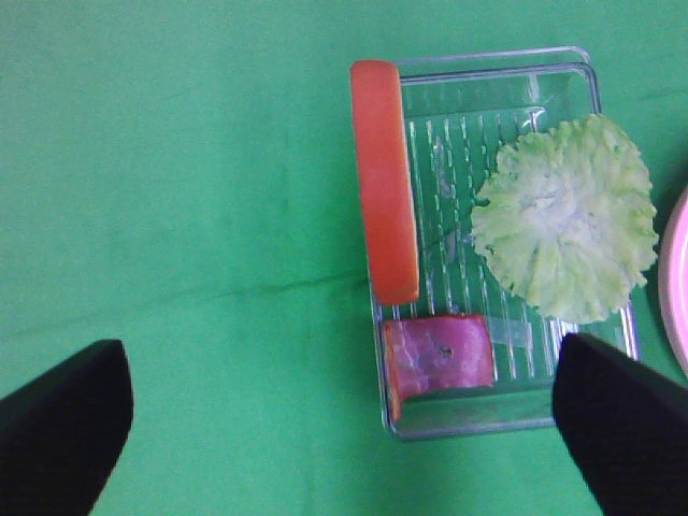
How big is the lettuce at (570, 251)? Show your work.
Actual span ~ 11.5 cm
Endpoints: (545, 133), (586, 323)
Span in pixels = sqrt((586 - 545)**2 + (323 - 133)**2) = 194 px
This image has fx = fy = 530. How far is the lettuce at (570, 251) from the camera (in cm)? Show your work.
Depth = focal length * actual span / span in pixels = 530 * 11.5 / 194 = 31.4 cm
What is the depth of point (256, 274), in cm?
32.2
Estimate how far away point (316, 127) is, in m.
0.333
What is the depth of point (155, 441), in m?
0.309
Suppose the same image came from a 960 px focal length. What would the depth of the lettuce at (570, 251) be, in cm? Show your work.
Depth = focal length * actual span / span in pixels = 960 * 11.5 / 194 = 56.9 cm
